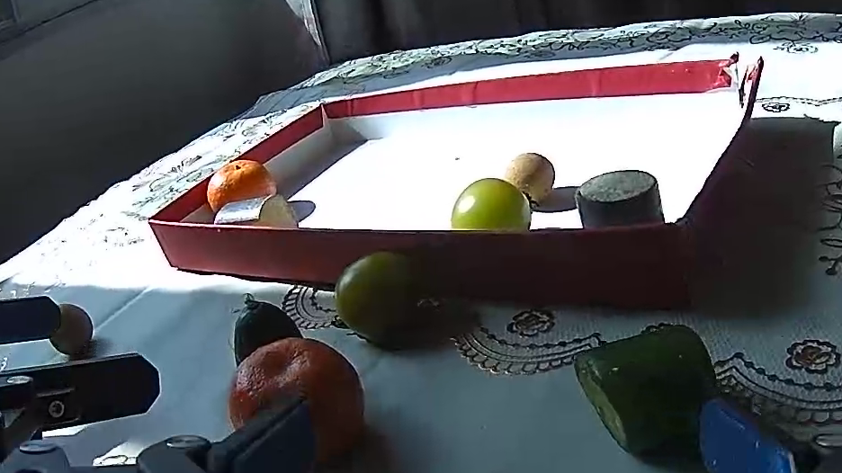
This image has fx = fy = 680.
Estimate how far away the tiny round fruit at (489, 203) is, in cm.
29.0
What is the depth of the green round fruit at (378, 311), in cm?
25.9
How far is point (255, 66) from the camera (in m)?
0.947
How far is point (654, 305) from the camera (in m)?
0.240
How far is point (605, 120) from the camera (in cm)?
39.9
